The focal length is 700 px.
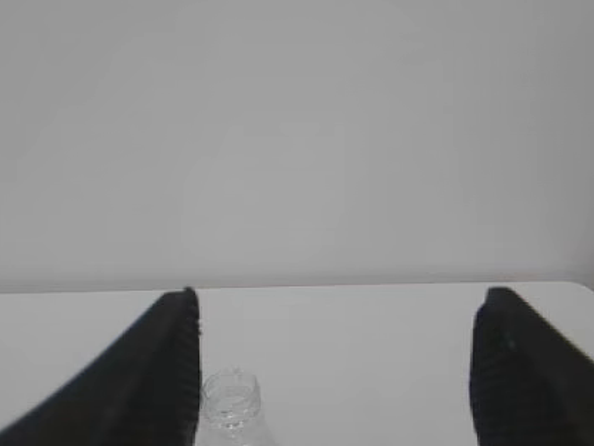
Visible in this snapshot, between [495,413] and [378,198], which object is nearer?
[495,413]

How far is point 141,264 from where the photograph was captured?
0.731 metres

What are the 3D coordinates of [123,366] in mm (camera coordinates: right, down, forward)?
(-23, 19, 96)

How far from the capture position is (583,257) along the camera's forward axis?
2.330 ft

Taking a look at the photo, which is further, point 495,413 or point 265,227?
point 265,227

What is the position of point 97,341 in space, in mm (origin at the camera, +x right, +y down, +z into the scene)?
(-179, 106, 658)

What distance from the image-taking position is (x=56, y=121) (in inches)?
25.57

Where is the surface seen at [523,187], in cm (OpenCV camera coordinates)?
(22.2, -3.5, 67.4)

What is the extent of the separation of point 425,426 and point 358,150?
0.252 metres

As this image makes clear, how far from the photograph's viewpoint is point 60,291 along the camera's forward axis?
749 mm

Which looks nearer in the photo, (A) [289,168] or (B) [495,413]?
(B) [495,413]

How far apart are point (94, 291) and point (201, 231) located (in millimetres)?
122

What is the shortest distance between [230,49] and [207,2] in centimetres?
4.4

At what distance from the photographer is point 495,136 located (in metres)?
0.647

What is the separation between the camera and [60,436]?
3.22 inches

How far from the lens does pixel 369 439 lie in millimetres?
550

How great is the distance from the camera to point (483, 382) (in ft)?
0.371

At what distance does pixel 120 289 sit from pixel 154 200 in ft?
0.382

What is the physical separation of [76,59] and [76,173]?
114 millimetres

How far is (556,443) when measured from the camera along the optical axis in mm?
85

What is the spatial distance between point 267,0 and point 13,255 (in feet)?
1.208
